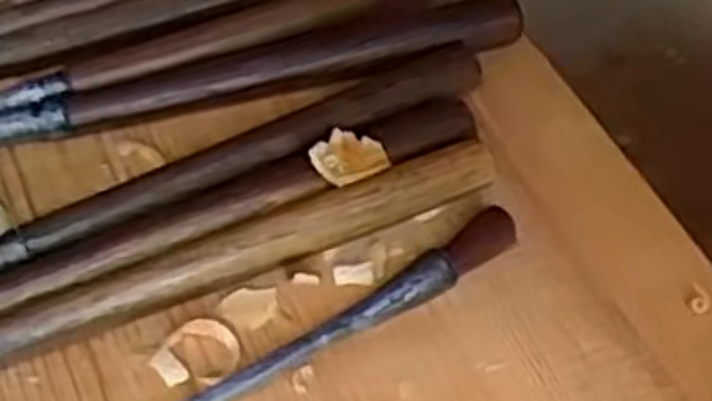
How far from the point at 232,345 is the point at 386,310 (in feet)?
0.15

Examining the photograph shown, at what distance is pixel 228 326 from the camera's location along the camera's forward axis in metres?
0.33

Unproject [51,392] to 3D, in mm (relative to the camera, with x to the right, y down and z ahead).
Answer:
(-86, 55, 324)

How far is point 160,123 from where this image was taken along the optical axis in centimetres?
38.9

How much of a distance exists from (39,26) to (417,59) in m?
0.14

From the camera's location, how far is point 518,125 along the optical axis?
1.272ft

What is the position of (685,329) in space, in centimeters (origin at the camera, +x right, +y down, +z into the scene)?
(9.7, 3.8, 33.1)

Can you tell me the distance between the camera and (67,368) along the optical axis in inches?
12.95

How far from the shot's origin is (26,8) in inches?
16.50

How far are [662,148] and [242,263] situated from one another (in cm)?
95.2

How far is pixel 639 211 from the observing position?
36.6 cm

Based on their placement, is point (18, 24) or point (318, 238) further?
point (18, 24)

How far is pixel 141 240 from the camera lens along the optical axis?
0.34m

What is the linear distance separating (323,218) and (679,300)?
0.359ft

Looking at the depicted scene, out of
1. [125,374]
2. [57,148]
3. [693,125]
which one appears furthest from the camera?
[693,125]

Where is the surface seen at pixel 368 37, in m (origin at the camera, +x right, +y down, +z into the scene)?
(0.005, -0.057, 0.400)

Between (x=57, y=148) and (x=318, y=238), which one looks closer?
(x=318, y=238)

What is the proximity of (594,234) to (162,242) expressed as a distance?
134 mm

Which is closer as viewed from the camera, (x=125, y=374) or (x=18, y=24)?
(x=125, y=374)

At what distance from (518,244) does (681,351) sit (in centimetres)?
5.9

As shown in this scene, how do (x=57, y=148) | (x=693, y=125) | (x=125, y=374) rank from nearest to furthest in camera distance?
(x=125, y=374)
(x=57, y=148)
(x=693, y=125)

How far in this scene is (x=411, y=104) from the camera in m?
0.38

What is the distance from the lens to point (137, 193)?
0.36 m
